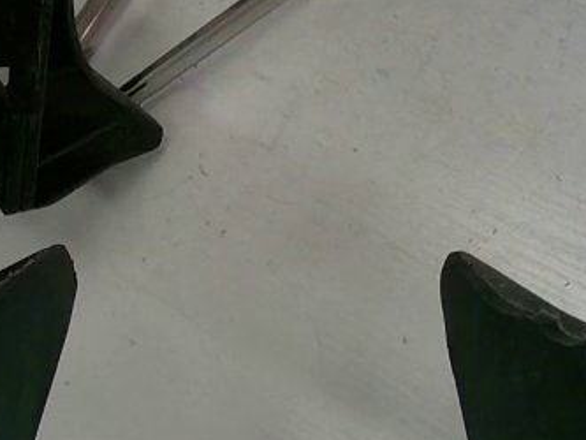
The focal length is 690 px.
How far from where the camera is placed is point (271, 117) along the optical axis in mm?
328

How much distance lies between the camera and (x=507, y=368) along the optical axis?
0.364ft

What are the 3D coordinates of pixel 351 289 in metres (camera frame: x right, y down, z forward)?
(0.025, 0.030, 0.299)

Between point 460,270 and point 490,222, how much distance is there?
0.515 ft

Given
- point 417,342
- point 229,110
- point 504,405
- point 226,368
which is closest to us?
point 504,405

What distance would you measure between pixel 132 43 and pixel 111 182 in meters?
0.077

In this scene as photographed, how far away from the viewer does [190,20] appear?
354 mm

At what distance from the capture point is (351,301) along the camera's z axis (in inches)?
11.74

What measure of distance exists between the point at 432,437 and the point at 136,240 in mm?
162

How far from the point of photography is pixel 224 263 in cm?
31.8

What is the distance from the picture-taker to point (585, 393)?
0.276ft

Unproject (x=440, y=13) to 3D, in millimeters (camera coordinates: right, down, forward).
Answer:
(68, -96, 316)

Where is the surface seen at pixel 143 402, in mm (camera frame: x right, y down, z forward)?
(-68, 82, 314)

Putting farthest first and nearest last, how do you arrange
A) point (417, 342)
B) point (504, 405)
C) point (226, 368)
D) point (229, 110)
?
point (229, 110)
point (226, 368)
point (417, 342)
point (504, 405)

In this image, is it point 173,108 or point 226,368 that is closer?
point 226,368

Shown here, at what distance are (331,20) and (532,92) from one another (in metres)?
0.101

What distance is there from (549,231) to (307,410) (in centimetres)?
12.5

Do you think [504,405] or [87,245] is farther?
[87,245]

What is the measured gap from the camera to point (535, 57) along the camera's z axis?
0.299m

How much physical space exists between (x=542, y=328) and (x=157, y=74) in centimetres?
28.5

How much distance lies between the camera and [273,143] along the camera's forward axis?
0.325 meters

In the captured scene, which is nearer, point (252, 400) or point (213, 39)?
point (252, 400)

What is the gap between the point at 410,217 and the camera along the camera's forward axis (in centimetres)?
29.9
